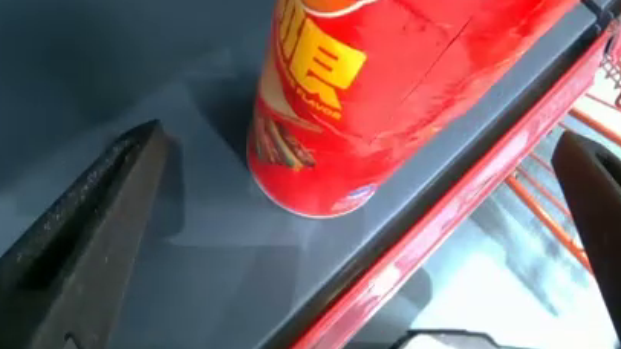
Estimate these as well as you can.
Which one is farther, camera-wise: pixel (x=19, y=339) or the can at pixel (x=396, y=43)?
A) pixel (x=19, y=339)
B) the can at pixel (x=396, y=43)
B
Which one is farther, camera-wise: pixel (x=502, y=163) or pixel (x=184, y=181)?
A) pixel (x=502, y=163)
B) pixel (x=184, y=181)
A
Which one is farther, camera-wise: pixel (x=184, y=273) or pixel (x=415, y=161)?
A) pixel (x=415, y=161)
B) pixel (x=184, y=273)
A
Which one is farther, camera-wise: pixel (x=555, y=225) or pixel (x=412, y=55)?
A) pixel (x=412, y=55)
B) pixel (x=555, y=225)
B
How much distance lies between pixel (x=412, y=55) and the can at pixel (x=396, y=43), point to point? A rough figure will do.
5 mm
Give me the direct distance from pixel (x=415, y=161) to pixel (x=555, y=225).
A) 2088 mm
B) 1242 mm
B
